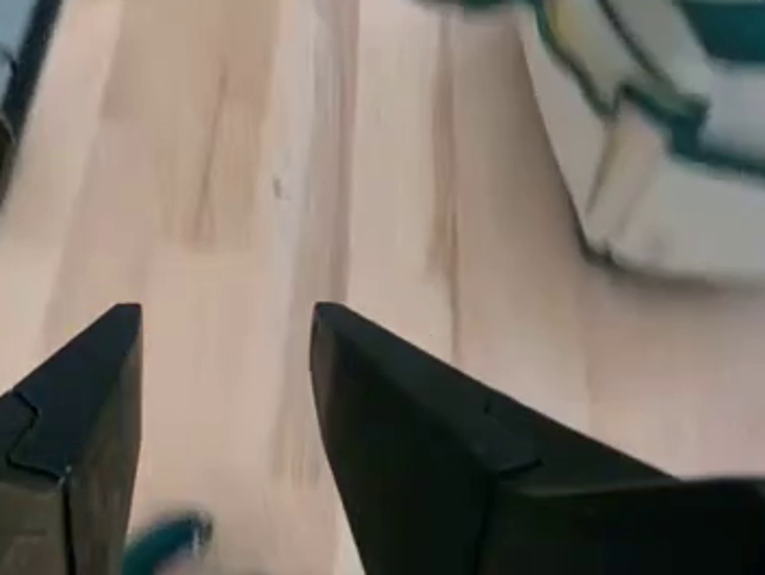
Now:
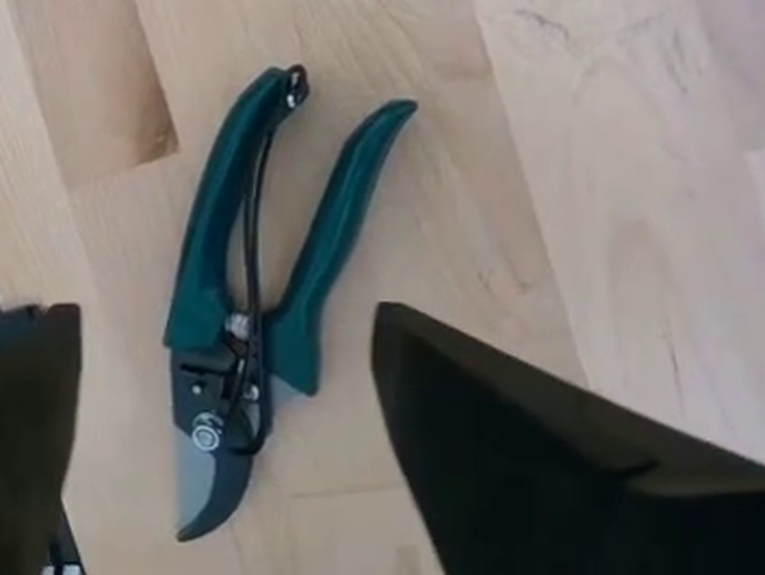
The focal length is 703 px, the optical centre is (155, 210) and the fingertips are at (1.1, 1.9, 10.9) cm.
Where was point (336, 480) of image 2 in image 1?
out of view
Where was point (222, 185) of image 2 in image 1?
[132, 567]
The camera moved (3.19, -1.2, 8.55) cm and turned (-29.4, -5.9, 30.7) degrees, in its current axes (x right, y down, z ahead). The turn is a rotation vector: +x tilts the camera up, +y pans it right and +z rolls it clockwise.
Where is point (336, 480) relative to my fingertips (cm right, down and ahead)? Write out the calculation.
Same point in image 1: out of view, so can't triangulate
Depth ≈ 22.1 cm
Right of the camera = (x - centre x) · depth / focal length = (336 - 155) · 22.1 / 703 = 5.7 cm
Down from the camera = (y - centre y) · depth / focal length = (480 - 210) · 22.1 / 703 = 8.5 cm
From the fingertips = (right, down, depth) - fingertips = (5.7, 8.5, 22.1) - (1.1, 1.9, 10.9) = (4.6, 6.6, 11.2) cm
Is that point where the fingertips would close? no
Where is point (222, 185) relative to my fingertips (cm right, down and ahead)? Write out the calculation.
Same point in image 1: (132, 567)
Lens distortion: small
Corrected for the turn = (132, 567) rotated by (29.4, 5.9, -30.7) degrees = (279, 144)
Disparity in x = 279 - 222 = 57 px
Pixels from centre = 279 - 155 = 124 px
Depth = (focal length · move right - pixels from centre · move ahead) / disparity = (703 · 3.19 - 124 · 8.55) / 57 = (2242.57 - 1060.2) / 57 = 1182.37 / 57 = 20.7 cm
Right of the camera = (x - centre x) · depth / focal length = (222 - 155) · 20.7 / 703 = 2.0 cm
Down from the camera = (y - centre y) · depth / focal length = (185 - 210) · 20.7 / 703 = -0.7 cm
From the fingertips = (right, down, depth) - fingertips = (2.0, -0.7, 20.7) - (1.1, 1.9, 10.9) = (0.9, -2.6, 9.8) cm
Is that point where the fingertips would close? no
